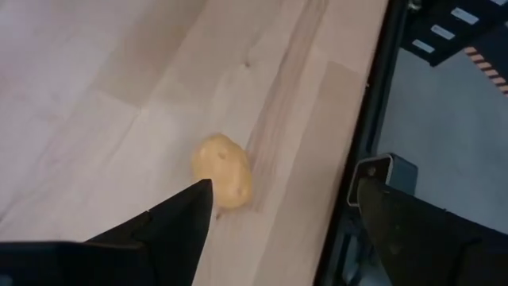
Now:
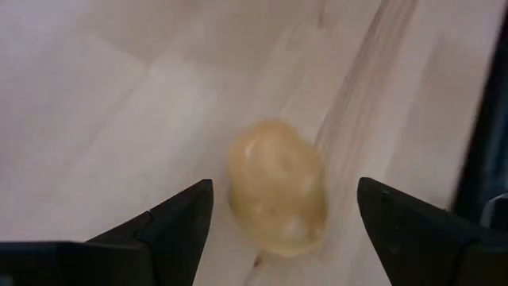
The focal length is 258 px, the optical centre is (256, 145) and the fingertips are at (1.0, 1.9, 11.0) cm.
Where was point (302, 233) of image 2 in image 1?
[236, 192]
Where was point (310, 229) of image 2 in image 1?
[239, 189]
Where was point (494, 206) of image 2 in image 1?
[357, 168]
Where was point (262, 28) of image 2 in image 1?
[208, 73]
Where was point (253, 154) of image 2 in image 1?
[204, 155]
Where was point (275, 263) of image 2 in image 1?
[228, 215]
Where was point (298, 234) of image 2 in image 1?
[233, 193]
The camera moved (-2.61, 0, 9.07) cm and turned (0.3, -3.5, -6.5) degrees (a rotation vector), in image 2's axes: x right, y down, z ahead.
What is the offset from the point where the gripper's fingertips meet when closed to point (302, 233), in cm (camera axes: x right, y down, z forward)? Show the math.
In image 1: (236, 192)
Lens distortion: small
With the camera's turn undone = (236, 192) rotated by (-0.3, 3.5, 6.5) degrees = (247, 192)
Parallax in x = 247 − 302 = -55 px
Pixels from centre = 247 − 256 = -9 px
Depth = (focal length × move right − pixels from centre × move ahead) ÷ parallax = (258 × (-2.61) − (-9) × 9.07) ÷ (-55) = (-673.38 − (-81.63)) ÷ (-55) = -591.75 ÷ (-55) = 10.8 cm
Right of the camera = (x − centre x) × depth ÷ focal length = (302 − 256) × 10.8 ÷ 258 = 1.9 cm
Down from the camera = (y − centre y) × depth ÷ focal length = (233 − 145) × 10.8 ÷ 258 = 3.7 cm
From the fingertips = (right, down, depth) − fingertips = (1.9, 3.7, 10.8) − (1.0, 1.9, 11.0) = (0.9, 1.8, -0.2) cm
Between the fingers? maybe
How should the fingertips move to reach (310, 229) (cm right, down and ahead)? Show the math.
In image 1: (239, 189)
Lens distortion: small
With the camera's turn undone = (239, 189) rotated by (-0.3, 3.5, 6.5) degrees = (250, 189)
Parallax in x = 250 − 310 = -60 px
Pixels from centre = 250 − 256 = -6 px
Depth = (focal length × move right − pixels from centre × move ahead) ÷ parallax = (258 × (-2.61) − (-6) × 9.07) ÷ (-60) = (-673.38 − (-54.42)) ÷ (-60) = -618.96 ÷ (-60) = 10.3 cm
Right of the camera = (x − centre x) × depth ÷ focal length = (310 − 256) × 10.3 ÷ 258 = 2.2 cm
Down from the camera = (y − centre y) × depth ÷ focal length = (229 − 145) × 10.3 ÷ 258 = 3.4 cm
From the fingertips = (right, down, depth) − fingertips = (2.2, 3.4, 10.3) − (1.0, 1.9, 11.0) = (1.2, 1.5, -0.7) cm
Between the fingers? maybe
